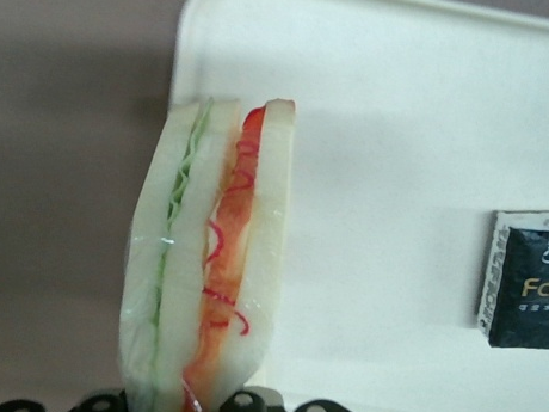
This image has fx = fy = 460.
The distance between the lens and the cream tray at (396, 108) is 9.7 inches.
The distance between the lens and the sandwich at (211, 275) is 5.1 inches.
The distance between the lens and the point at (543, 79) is 9.5 inches.
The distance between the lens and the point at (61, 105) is 9.7 inches.
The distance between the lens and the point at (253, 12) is 9.0 inches.
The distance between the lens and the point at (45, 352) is 11.8 inches.
